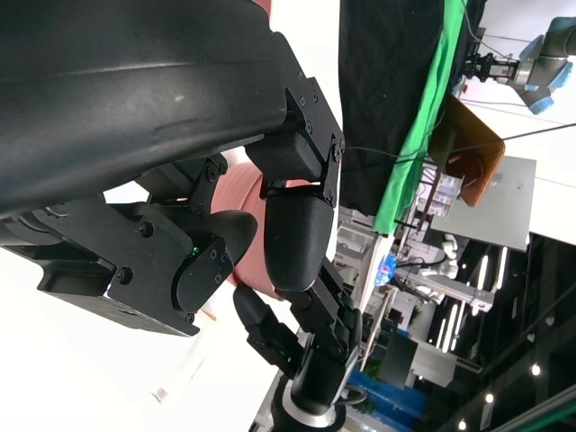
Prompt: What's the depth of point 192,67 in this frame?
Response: 6.6 cm.

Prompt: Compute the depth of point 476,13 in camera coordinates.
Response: 103.2 cm.

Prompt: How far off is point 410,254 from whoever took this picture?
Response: 303.3 cm.

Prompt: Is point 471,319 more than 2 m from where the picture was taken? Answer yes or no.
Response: Yes.

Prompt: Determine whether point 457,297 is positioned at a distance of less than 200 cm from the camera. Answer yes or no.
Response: No.

